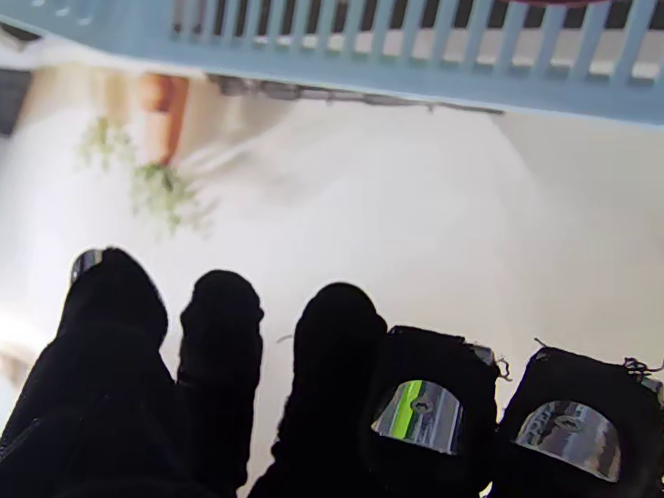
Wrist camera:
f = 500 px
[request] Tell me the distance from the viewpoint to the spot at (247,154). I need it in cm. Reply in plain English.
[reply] Estimated at 66.8 cm.
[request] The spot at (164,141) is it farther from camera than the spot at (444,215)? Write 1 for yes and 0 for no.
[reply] 1
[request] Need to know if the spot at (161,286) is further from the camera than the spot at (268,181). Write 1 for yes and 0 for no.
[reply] 1
